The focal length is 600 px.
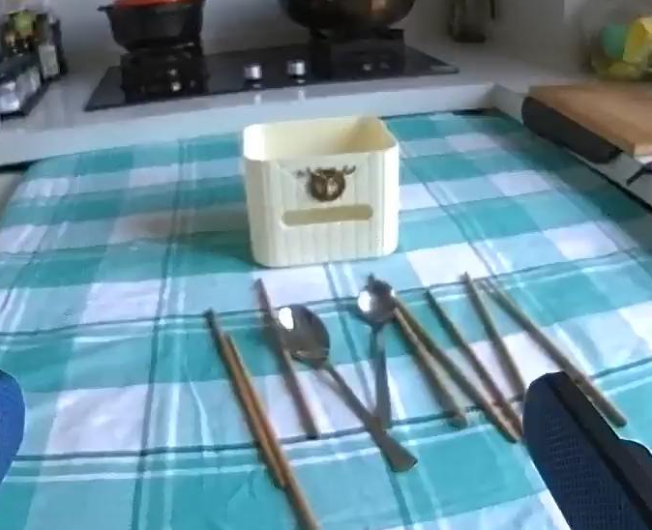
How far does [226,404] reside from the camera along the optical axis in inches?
18.59

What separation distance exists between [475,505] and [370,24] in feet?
3.490

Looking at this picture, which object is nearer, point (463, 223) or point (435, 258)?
point (435, 258)

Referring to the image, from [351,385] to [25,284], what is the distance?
0.395m

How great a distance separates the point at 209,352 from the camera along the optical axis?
530 millimetres

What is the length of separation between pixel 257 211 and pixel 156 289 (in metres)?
0.137

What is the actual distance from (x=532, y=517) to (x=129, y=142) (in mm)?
884

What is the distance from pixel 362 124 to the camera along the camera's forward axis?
70.4cm

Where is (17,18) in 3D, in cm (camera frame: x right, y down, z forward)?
(-72.4, -57.4, 119.0)

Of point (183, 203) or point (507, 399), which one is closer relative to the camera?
point (507, 399)

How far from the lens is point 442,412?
0.457 metres

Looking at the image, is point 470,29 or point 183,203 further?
point 470,29

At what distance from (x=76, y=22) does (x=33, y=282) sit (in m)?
1.028

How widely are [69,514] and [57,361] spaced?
183 mm

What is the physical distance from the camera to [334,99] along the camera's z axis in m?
1.045

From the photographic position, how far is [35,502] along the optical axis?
0.370m

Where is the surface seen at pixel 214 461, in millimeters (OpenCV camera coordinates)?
(-79, 145, 417)

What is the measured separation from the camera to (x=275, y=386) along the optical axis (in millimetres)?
491

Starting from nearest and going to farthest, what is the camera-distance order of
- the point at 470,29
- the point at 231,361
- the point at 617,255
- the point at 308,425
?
the point at 308,425
the point at 231,361
the point at 617,255
the point at 470,29

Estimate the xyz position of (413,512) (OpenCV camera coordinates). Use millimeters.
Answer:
(60, 165, 372)

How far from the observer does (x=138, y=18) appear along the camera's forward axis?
111.3cm

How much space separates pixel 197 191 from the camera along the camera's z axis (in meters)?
0.833

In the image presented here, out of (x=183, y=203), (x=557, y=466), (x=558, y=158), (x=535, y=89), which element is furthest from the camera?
(x=535, y=89)
